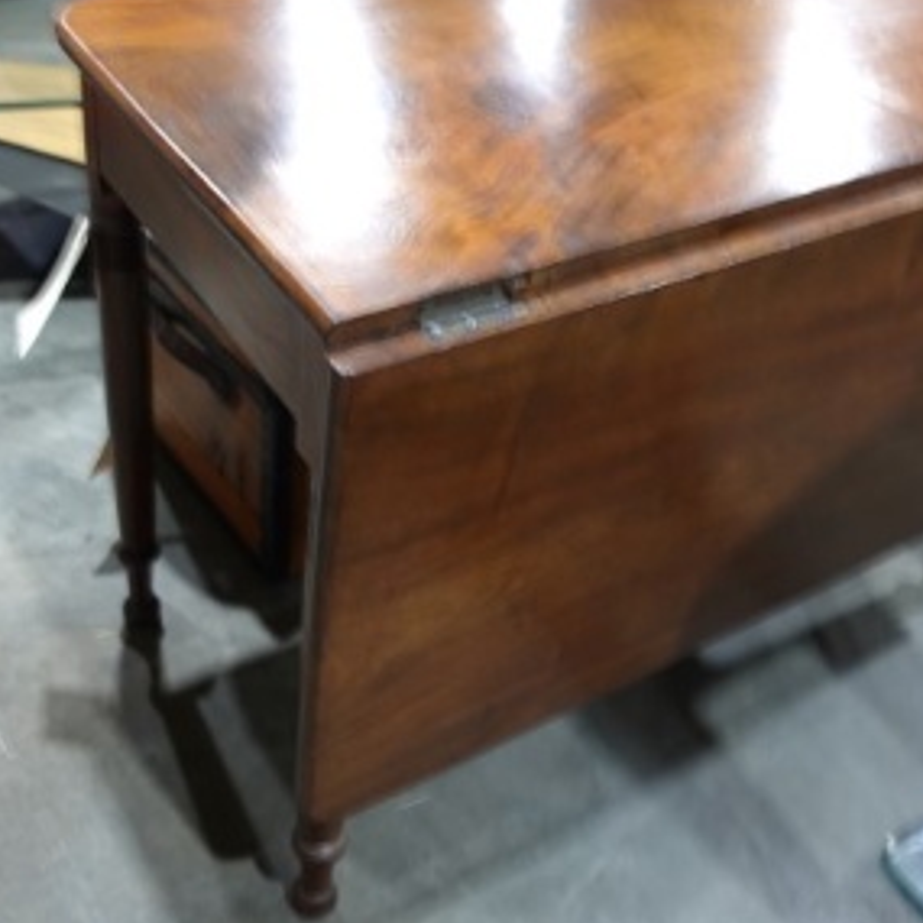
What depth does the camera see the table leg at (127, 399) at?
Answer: 191.0 centimeters
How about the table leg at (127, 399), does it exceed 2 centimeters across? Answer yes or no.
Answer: Yes
